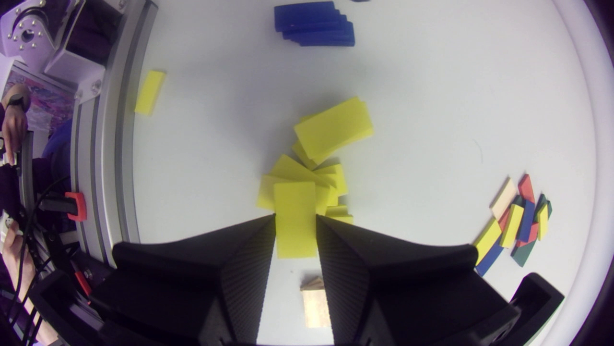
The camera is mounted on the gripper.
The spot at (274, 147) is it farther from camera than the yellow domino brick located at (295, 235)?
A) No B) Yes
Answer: B)
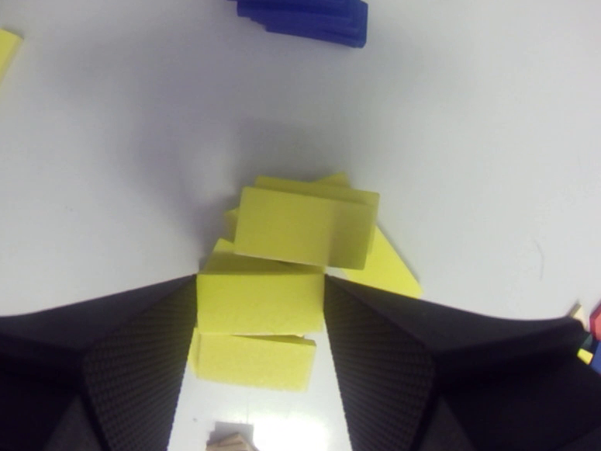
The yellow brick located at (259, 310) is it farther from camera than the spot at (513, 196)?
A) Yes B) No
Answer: B)
